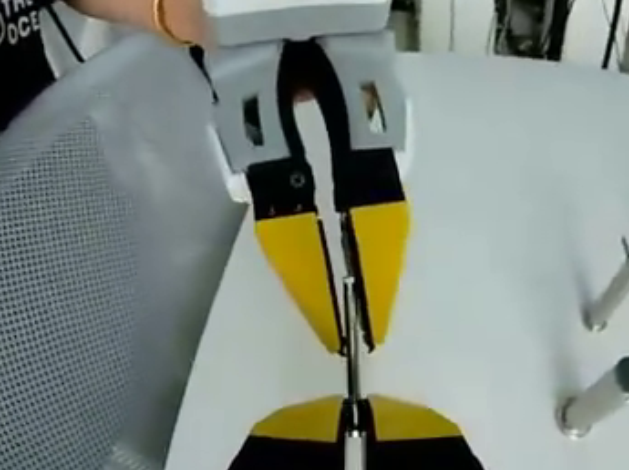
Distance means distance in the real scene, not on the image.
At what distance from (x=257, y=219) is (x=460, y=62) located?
46.6cm

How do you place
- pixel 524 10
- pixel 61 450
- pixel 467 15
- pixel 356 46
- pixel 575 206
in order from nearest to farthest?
pixel 356 46, pixel 61 450, pixel 575 206, pixel 467 15, pixel 524 10

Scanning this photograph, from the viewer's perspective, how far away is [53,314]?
192 mm

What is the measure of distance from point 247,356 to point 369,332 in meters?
0.12

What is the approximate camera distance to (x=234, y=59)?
0.476 feet

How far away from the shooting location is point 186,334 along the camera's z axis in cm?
26.8

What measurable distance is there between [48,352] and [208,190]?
0.18 meters

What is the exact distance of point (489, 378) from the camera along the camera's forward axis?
19.1 cm

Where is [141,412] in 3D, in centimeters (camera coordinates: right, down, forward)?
(-12.0, 12.2, 22.8)

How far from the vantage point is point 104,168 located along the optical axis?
0.766 ft

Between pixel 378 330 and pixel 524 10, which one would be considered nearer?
pixel 378 330

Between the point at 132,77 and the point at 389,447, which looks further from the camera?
the point at 132,77

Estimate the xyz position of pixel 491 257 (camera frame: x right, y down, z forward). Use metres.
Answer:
(0.121, 0.016, 0.247)

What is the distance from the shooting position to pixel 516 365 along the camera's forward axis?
192 millimetres

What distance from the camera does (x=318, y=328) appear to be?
0.394 ft

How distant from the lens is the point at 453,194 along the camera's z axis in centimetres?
29.4

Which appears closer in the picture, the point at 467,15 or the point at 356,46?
the point at 356,46

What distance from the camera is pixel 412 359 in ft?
0.68

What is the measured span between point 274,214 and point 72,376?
7.20 inches

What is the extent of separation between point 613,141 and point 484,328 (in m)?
0.29

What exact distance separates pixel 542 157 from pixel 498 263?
0.14 metres

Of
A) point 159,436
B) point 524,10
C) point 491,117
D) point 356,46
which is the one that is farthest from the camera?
point 524,10

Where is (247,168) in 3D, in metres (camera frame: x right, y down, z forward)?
(-0.023, -0.023, 0.131)
